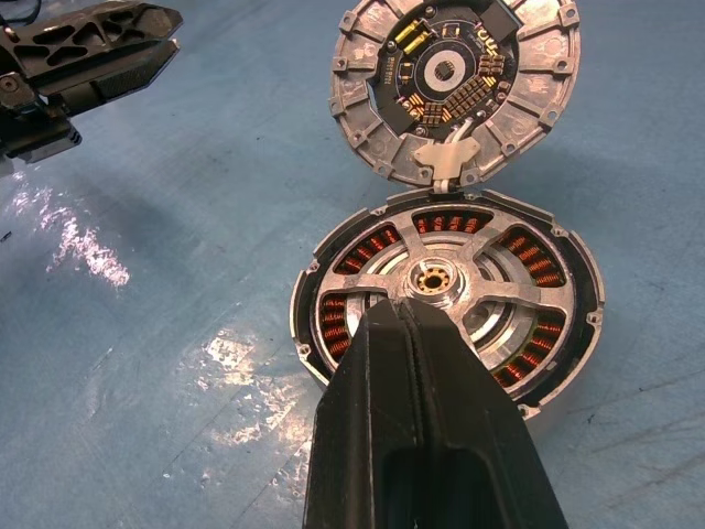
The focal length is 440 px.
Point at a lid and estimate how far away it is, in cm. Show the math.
Position in the image: (446, 88)
Edges: (332, 95), (570, 95)
Apparent size = 570 - 332 = 238 px
True size ≈ 8.9 cm
Distance from the camera = focal length × true size / apparent size = 440 × 8.9 / 238 = 16.5 cm
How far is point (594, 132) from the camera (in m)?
0.212
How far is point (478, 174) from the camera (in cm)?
16.1
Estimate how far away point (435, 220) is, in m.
0.165
